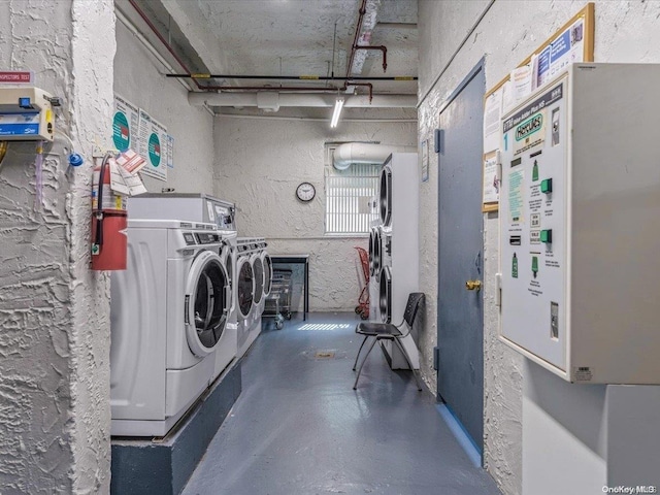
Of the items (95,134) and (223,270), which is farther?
(223,270)

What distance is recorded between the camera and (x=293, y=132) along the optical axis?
5918 mm

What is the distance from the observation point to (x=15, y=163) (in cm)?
132

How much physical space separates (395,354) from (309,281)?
2752 millimetres

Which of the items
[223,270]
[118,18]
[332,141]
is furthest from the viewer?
[332,141]

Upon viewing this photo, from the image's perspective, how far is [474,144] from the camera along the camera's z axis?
210 centimetres

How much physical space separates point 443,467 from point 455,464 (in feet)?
0.24

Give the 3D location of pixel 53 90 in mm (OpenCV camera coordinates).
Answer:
(-952, -541, 1312)

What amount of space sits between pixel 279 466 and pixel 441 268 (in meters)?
1.61

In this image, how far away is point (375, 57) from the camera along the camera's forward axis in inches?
179

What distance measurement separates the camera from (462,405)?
2.32 meters

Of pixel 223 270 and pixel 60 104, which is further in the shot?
pixel 223 270

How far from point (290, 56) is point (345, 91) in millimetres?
860

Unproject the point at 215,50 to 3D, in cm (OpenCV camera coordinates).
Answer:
(-128, -220, 425)

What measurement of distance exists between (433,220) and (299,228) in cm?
334

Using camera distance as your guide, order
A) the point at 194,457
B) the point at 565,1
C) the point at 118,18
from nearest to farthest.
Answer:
1. the point at 565,1
2. the point at 194,457
3. the point at 118,18

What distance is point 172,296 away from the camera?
5.68 ft

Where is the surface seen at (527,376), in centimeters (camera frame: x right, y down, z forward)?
(57, 37, 111)

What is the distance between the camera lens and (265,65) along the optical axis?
4945mm

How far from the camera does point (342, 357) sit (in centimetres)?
376

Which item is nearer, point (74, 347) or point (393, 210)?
point (74, 347)

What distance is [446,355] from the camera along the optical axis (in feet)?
8.52

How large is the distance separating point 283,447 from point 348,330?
2708 millimetres
